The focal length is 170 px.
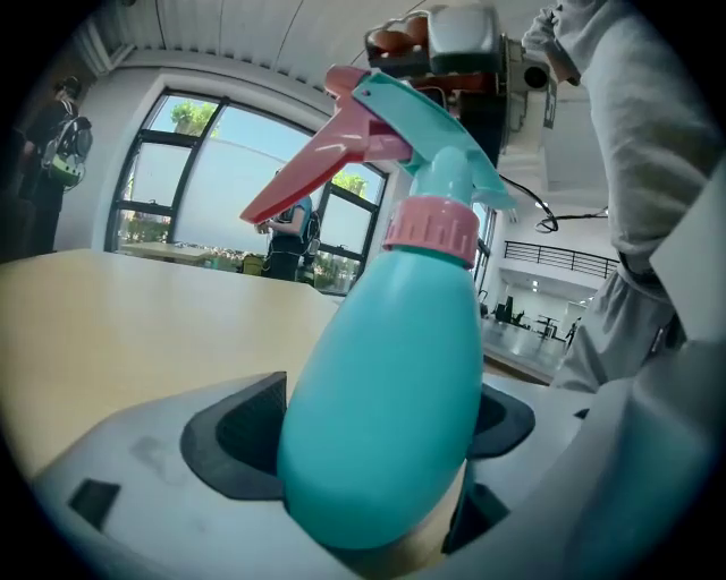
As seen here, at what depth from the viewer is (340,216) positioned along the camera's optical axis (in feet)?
8.189

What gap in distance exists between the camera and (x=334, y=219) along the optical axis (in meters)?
2.449

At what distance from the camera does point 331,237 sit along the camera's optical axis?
2515 millimetres

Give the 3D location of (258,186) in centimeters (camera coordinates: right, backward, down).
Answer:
(-135.8, -173.9, -133.0)

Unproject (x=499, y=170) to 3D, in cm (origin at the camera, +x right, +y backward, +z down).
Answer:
(201.2, -186.7, -184.1)

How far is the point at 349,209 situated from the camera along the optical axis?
253.6 centimetres

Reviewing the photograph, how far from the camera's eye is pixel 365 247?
9.379 ft

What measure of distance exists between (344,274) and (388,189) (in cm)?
163.8

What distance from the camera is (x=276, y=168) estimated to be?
1787 mm

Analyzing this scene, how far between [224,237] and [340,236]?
1.628m

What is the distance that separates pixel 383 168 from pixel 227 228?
2532 mm

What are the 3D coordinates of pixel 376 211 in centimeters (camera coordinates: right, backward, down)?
(16.5, -276.0, -138.3)

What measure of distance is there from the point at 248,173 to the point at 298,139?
84.4 centimetres

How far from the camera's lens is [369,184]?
2600 millimetres

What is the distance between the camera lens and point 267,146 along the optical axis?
1622mm

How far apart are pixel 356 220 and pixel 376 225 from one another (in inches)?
13.60

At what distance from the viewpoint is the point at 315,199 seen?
2.180 metres
